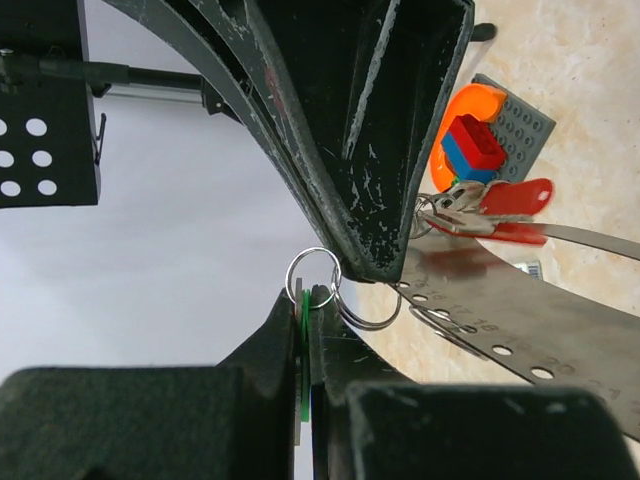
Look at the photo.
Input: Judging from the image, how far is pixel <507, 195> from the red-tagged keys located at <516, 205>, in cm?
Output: 1.5 centimetres
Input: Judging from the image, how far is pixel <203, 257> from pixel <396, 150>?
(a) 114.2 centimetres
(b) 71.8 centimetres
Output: (b) 71.8 centimetres
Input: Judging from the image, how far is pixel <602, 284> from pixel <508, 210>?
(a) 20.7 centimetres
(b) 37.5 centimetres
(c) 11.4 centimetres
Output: (c) 11.4 centimetres
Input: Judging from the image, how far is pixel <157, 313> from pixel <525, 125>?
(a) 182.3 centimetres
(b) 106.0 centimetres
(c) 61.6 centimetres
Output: (c) 61.6 centimetres
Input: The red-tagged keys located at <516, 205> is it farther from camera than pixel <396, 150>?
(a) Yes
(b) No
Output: (a) Yes
